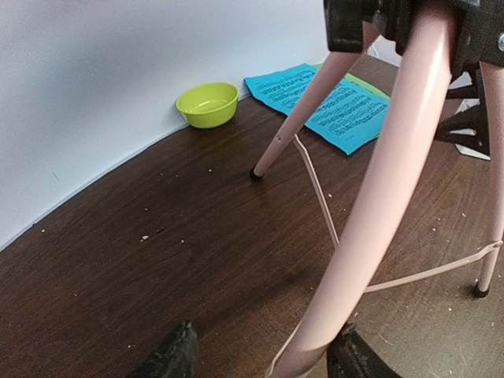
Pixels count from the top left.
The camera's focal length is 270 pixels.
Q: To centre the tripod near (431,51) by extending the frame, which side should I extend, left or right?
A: Right.
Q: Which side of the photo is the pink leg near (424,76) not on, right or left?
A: Left.
